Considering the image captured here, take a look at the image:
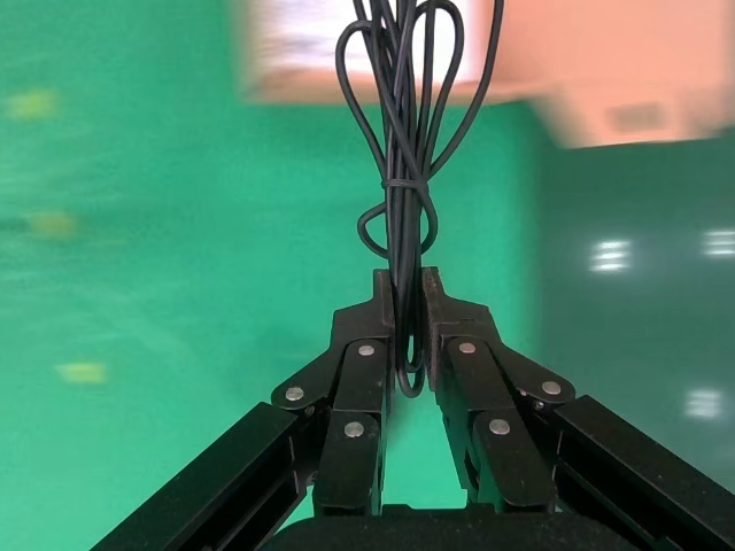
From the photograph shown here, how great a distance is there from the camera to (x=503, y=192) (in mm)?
381

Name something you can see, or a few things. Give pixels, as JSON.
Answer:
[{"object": "thin bundled black cord", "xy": [407, 138]}]

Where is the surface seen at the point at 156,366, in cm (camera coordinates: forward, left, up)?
(29.1, 12.2, -5.3)

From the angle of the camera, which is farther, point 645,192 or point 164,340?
point 645,192

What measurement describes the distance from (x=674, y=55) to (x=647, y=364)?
26.2 cm

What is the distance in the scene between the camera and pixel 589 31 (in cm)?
35.5

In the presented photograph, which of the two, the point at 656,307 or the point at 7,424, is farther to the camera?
the point at 656,307

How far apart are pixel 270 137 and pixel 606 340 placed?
32.8 cm

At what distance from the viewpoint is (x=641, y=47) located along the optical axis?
375mm

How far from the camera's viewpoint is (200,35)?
0.938 feet

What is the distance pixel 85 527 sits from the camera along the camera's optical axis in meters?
0.280

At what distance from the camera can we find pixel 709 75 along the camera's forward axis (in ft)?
1.346

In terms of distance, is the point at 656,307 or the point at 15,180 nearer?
the point at 15,180

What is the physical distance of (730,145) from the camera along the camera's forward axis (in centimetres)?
44.1

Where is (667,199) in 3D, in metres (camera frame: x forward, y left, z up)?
(0.426, -0.259, 0.066)

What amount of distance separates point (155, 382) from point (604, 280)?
1.169 ft

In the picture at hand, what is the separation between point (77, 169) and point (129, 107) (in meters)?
0.043

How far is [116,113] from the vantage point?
0.270m
